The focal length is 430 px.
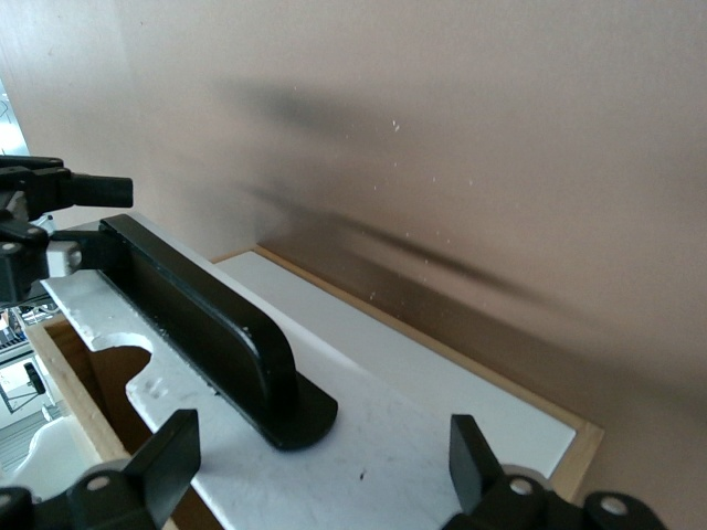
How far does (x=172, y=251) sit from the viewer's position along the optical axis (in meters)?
0.204

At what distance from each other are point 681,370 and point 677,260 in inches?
2.16

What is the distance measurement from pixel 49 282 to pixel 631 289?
0.310m

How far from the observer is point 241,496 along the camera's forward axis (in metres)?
0.138

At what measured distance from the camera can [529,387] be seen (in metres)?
0.260

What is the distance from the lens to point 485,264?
0.251 m

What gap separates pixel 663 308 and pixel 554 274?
0.050 metres

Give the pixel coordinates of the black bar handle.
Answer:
(204,325)

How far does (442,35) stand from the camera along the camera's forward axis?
0.219 metres

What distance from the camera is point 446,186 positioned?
0.820ft

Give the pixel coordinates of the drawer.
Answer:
(442,410)

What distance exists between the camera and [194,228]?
52.7 cm

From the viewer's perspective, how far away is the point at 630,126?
17.7 centimetres

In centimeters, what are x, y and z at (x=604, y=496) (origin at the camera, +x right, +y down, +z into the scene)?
(5.8, 5.4, 9.9)

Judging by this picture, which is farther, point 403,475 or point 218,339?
point 218,339

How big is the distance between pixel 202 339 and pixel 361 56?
189mm

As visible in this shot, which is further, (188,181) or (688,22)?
(188,181)

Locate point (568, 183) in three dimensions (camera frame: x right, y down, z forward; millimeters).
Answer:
(101, -39, 202)

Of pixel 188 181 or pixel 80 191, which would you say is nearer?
pixel 80 191
